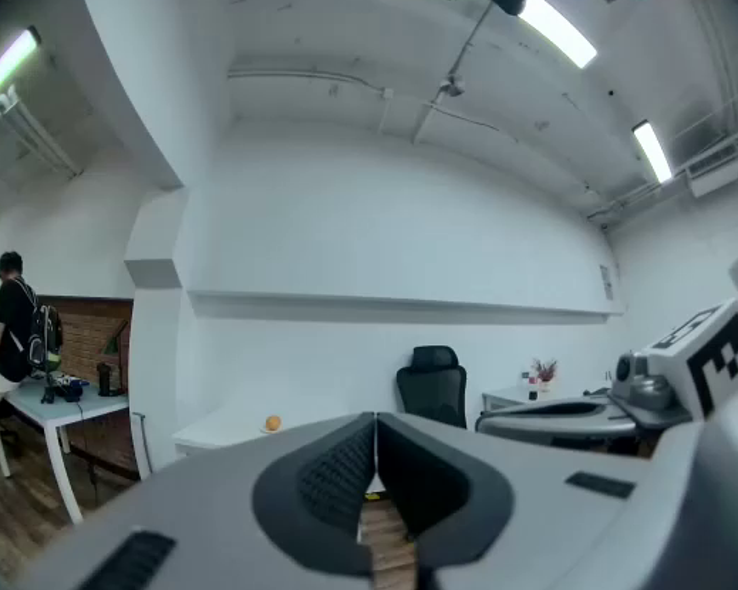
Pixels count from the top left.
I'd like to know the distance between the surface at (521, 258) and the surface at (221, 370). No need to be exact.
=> It's about 105 inches.
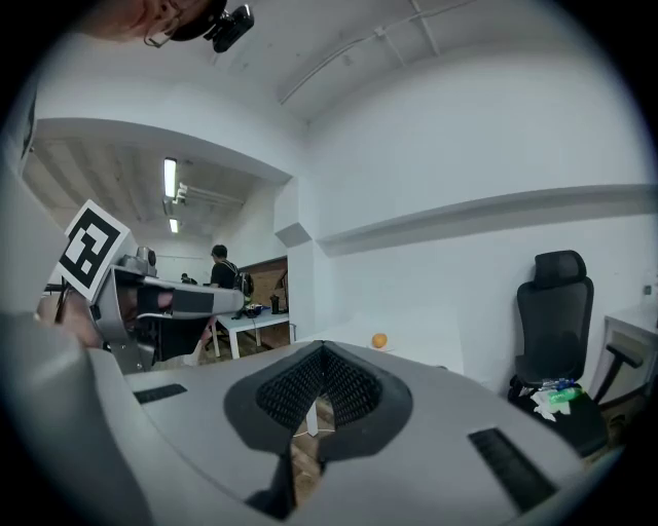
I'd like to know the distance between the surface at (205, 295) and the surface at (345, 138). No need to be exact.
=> It's about 65 inches.
